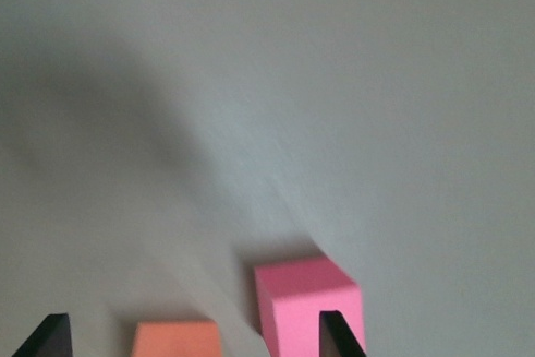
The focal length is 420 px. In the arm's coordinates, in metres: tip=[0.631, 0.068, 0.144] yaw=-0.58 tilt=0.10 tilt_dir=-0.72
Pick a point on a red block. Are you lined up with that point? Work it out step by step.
Red block: at (302, 311)
Spot straight below the gripper: (186, 218)
Gap right in the image ≈ 0.071 m
Gap up in the image ≈ -0.049 m
Image right, in the arm's axes = (cos(yaw), sin(yaw)) = (cos(-0.58), sin(-0.58)) = (0.836, -0.548)
Image up, in the arm's axes = (-sin(yaw), cos(yaw)) = (0.548, 0.836)
Move = gap right × image right + gap up × image up = 0.071 × (0.836, -0.548) + (-0.049) × (0.548, 0.836) = (0.033, -0.080) m
Target = tip + move = (0.631, 0.068) + (0.033, -0.080) = (0.664, -0.012) m
Distance to move = √(0.033² + (-0.080)²) = 0.087 m
Lined up (within 0.02 m)? 0.087 ≥ 0.02, so no
